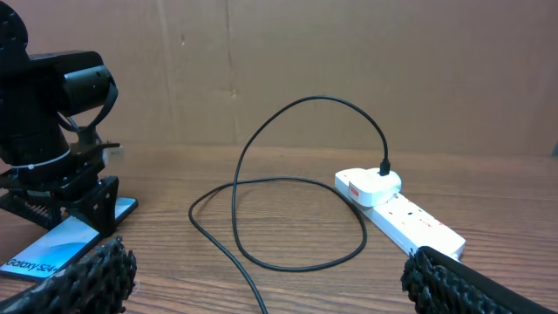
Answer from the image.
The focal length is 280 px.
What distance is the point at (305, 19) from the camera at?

approximately 53.4 cm

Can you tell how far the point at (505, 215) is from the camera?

approximately 40.5 cm

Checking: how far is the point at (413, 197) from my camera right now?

approximately 45.0 cm

